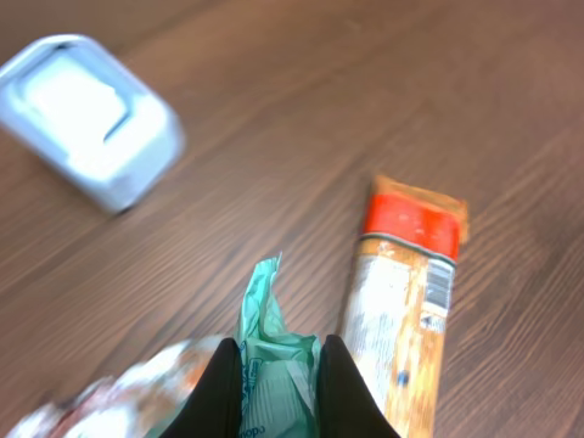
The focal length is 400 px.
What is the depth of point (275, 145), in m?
0.402
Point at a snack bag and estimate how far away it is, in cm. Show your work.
Position in the image: (392, 333)
Endpoints: (349, 299), (446, 316)
Apparent span = √((446 − 349)² + (316 − 299)²) = 98 px
True span ≈ 8.1 cm
Distance = focal length × true span / apparent span = 400 × 8.1 / 98 = 33.1 cm
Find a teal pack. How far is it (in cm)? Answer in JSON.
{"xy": [279, 353], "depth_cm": 8.3}
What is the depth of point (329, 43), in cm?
45.8
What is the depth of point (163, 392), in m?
0.279
